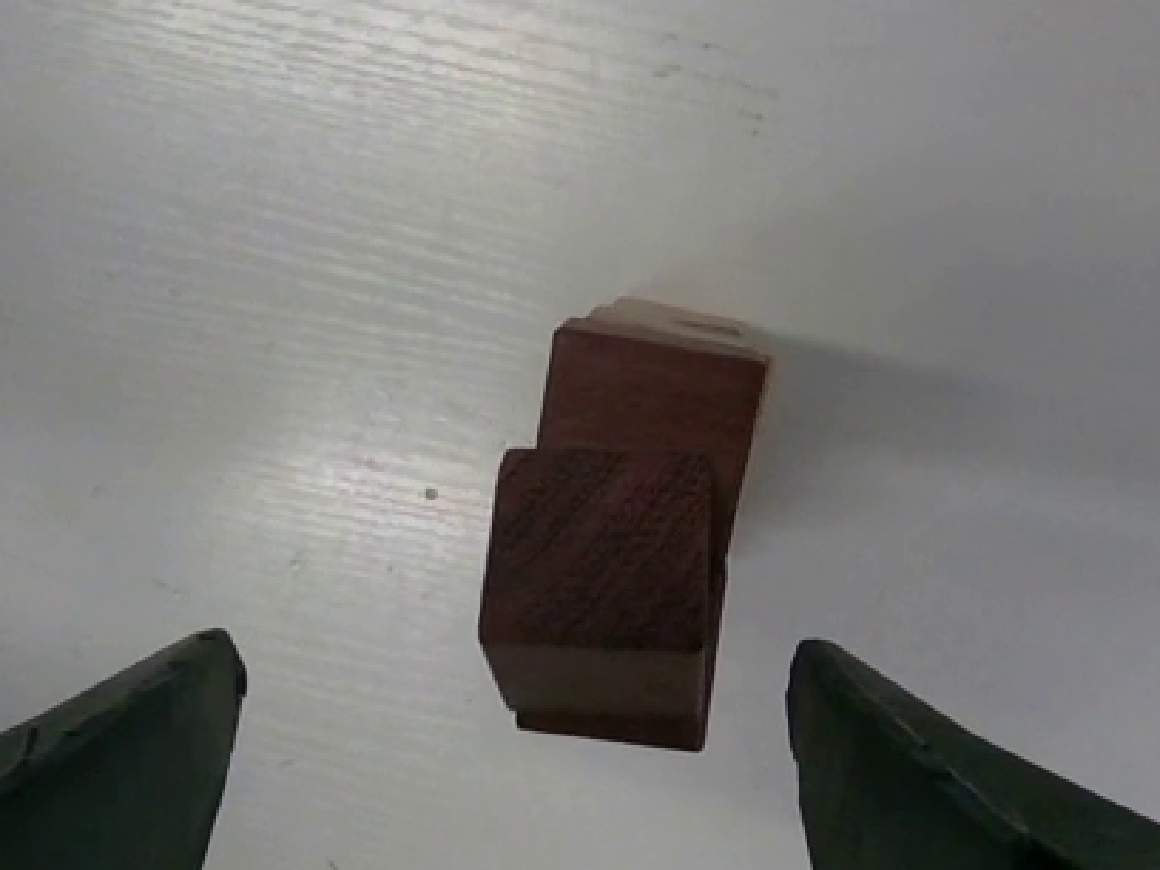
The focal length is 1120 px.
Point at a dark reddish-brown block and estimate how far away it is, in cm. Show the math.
Location: (598, 589)
Edge pixels: (589, 718), (614, 452)
Apparent size = sqrt((614 - 589)^2 + (718 - 452)^2) = 267 px
Actual size ≈ 3.9 cm
Depth = focal length * actual size / apparent size = 1120 * 3.9 / 267 = 16.4 cm
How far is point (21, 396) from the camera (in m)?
0.281
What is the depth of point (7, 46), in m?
0.256
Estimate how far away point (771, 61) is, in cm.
23.5
